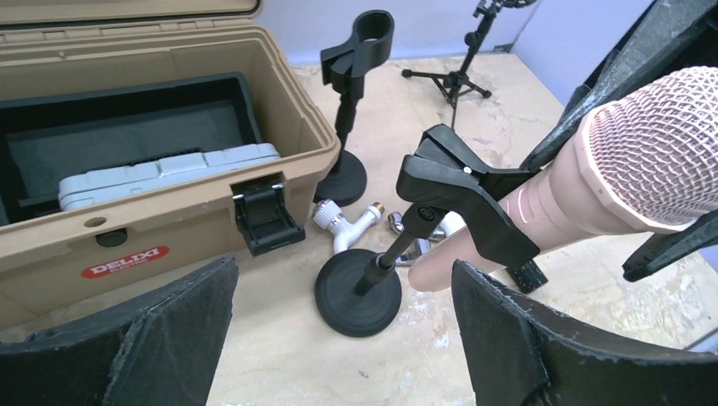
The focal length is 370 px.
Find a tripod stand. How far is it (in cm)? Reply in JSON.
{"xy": [452, 80], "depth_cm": 69.6}
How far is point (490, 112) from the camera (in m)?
0.762
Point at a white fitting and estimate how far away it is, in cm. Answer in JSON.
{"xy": [330, 219], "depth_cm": 49.5}
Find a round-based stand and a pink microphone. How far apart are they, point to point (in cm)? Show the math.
Round-based stand: at (357, 315), depth ≈ 44.3 cm
Pink microphone: at (626, 182), depth ≈ 11.3 cm
Difference in the image plane ≈ 16.7 cm
Depth difference = 44.3 − 11.3 = 33.0 cm
Distance = √(difference in the image plane² + depth difference²) = √(16.7² + 33.0²) = 37.0 cm
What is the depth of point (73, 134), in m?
0.419
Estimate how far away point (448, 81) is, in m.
0.694
